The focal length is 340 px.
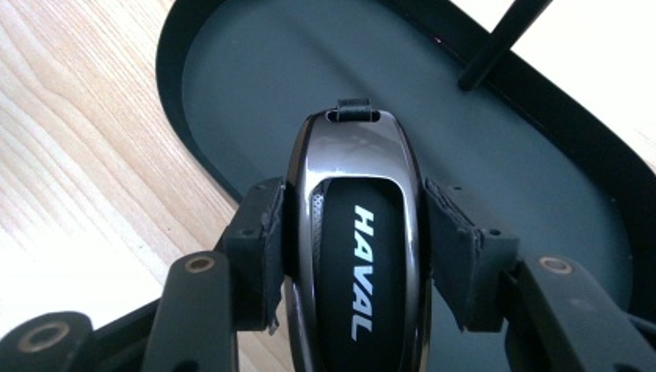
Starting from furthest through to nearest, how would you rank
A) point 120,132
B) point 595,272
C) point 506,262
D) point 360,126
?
point 120,132 > point 595,272 > point 360,126 > point 506,262

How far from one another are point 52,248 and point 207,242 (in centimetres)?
9.1

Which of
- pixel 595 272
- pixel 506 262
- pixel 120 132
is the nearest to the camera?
pixel 506 262

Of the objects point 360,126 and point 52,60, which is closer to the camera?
point 360,126

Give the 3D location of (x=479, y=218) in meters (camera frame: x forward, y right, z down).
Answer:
(0.073, 0.032, 0.007)

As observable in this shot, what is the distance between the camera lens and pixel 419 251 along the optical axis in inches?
3.29

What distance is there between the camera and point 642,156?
0.196m

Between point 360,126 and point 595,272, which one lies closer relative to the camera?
point 360,126

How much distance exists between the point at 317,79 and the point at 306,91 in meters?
0.010

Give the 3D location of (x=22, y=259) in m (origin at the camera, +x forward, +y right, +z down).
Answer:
(0.193, -0.174, 0.042)

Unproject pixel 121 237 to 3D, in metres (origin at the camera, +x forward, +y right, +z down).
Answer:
(0.194, -0.118, 0.030)

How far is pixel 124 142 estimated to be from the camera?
0.204 m

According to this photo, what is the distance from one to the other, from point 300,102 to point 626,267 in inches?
7.95

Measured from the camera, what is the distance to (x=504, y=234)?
0.220ft

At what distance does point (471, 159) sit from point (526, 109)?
0.144ft

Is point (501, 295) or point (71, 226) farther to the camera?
point (71, 226)

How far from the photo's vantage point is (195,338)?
0.049 metres

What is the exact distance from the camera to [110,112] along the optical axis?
20.8 cm

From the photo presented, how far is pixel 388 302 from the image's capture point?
0.266 ft

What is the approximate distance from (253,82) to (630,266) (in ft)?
0.771

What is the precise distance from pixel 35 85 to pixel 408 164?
247 millimetres

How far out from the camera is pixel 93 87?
0.211 meters

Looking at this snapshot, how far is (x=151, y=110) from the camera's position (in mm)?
207
